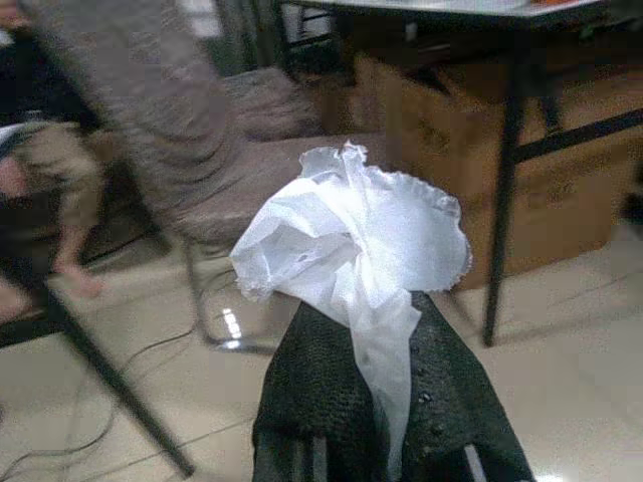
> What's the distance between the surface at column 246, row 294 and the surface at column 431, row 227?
40 mm
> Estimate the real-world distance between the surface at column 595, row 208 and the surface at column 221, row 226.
889 mm
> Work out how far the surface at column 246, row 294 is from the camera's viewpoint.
84 mm
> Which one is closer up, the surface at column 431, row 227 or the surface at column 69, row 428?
The surface at column 431, row 227
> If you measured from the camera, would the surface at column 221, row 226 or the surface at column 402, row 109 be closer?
The surface at column 221, row 226
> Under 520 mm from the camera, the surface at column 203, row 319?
No
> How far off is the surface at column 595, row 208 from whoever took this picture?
1007 mm
